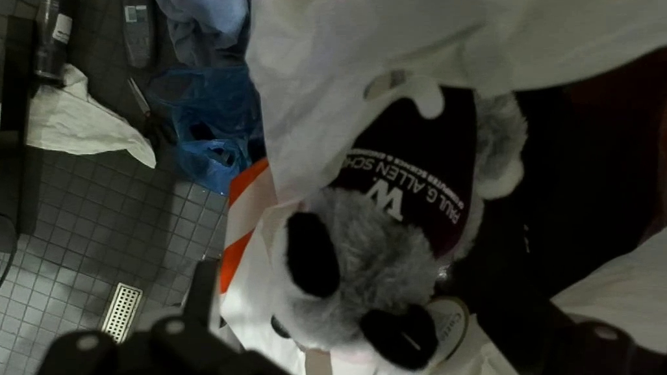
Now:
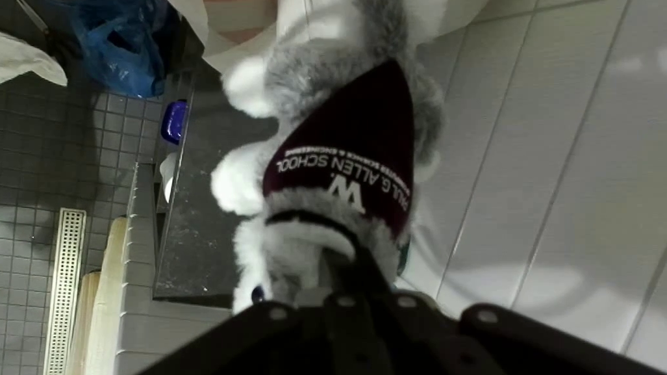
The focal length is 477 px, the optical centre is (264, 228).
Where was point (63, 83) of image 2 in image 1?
[151, 165]
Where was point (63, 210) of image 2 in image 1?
[120, 286]
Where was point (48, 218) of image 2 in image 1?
[104, 289]
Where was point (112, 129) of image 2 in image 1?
[188, 217]
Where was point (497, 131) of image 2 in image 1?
out of view
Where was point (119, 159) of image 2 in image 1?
[187, 248]
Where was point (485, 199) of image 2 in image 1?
out of view
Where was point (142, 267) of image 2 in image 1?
out of view
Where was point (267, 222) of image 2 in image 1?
moved
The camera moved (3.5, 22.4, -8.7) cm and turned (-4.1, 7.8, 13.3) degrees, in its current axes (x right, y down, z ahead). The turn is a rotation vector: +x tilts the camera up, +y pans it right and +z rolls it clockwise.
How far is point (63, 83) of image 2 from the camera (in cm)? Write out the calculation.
In image 1: (151, 165)
Lens distortion: small
With the camera's turn undone = (151, 165) rotated by (4.1, -7.8, -13.3) degrees = (62, 164)
Parallax in y = 164 - 83 = 81 px
Pixels from centre = 164 - 228 = -64 px
Depth = (focal length * move down - pixels from centre * move ahead) / parallax = (477 * 22.4 - (-64) * (-8.7)) / 81 = (10684.8 - 556.8) / 81 = 10128 / 81 = 125.0 cm
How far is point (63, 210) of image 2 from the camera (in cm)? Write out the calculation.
In image 1: (120, 286)
Lens distortion: small
With the camera's turn undone = (120, 286) rotated by (4.1, -7.8, -13.3) degrees = (62, 294)
Parallax in y = 294 - 210 = 84 px
Pixels from centre = 294 - 228 = 66 px
Depth = (focal length * move down - pixels from centre * move ahead) / parallax = (477 * 22.4 - 66 * (-8.7)) / 84 = (10684.8 - (-574.2)) / 84 = 11259 / 84 = 134.0 cm
